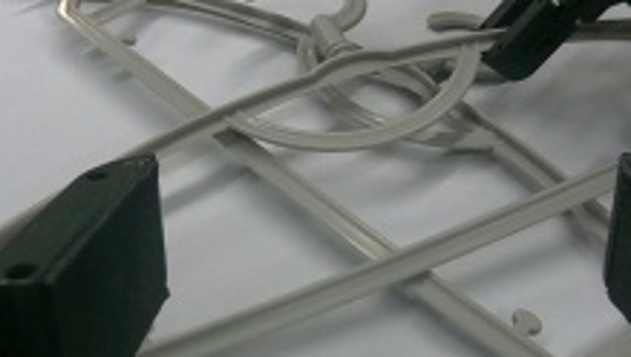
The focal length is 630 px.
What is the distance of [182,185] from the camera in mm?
270

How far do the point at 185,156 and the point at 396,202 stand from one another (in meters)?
0.096

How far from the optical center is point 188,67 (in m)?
0.332

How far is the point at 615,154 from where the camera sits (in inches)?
11.63

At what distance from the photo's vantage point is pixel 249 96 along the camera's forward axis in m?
0.287

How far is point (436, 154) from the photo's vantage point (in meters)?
0.290

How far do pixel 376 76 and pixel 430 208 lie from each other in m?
0.087

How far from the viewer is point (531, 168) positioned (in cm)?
27.8

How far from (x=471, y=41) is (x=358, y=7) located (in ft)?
0.318

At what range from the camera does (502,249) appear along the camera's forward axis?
252mm

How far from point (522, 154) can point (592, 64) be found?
0.107 meters

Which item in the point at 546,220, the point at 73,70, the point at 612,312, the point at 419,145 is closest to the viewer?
the point at 612,312

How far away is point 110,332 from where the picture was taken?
8.1cm

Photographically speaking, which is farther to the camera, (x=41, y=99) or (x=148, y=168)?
(x=41, y=99)

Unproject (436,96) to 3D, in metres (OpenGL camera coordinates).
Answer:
(0.057, 0.039, -0.290)

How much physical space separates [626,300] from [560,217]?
179 millimetres

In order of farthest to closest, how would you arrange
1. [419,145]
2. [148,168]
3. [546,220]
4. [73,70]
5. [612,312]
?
1. [73,70]
2. [419,145]
3. [546,220]
4. [612,312]
5. [148,168]

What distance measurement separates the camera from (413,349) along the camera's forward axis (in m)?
0.219

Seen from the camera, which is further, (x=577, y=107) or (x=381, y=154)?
(x=577, y=107)

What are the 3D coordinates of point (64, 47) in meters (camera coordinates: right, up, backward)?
(-0.136, 0.072, -0.340)

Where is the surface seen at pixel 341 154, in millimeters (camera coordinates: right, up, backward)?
(12, 12, -288)

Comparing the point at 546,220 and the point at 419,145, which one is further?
the point at 419,145

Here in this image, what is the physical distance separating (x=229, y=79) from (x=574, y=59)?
198 mm
